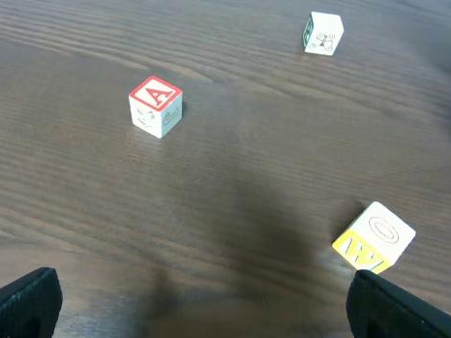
Prompt: Tell me whether the jaws would still fall short of the yellow-sided block @ (350, 246) once pushed 5 cm along their axis.
A. No
B. Yes
Response: B

Prompt: What's the approach distance from the fingertips to the pale block @ (322, 33)?
A. 17.4 cm
B. 27.1 cm
Response: B

Prompt: Sideways distance, fingertips to the yellow-sided block @ (350, 246)?
A. 9.3 cm to the left
B. 9.3 cm to the right
Response: B

Prompt: Give me the in-plane correction for aiming the gripper at the pale block @ (322, 33).
A. 12.0 cm to the right; 6.2 cm down
B. 12.0 cm to the right; 6.2 cm up
C. 12.0 cm to the left; 6.2 cm up
D. 12.0 cm to the left; 6.2 cm down
Response: B

